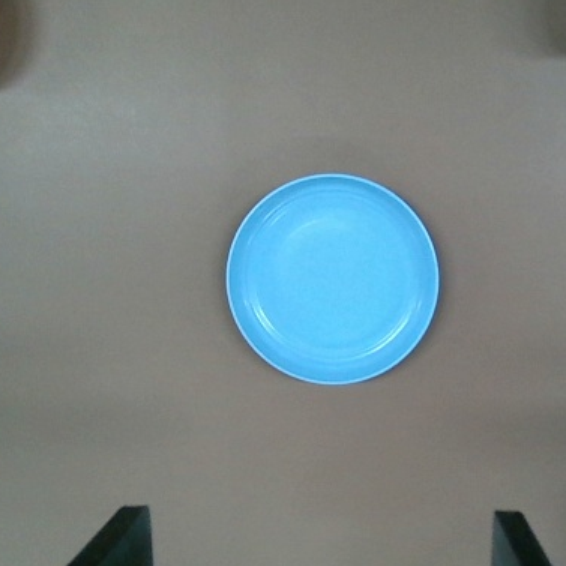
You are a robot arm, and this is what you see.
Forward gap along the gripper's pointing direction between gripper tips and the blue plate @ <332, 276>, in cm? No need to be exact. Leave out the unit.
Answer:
41
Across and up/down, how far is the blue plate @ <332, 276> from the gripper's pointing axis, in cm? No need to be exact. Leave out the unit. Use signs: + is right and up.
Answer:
[-2, 5]
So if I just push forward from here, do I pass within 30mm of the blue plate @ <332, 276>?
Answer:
Nope
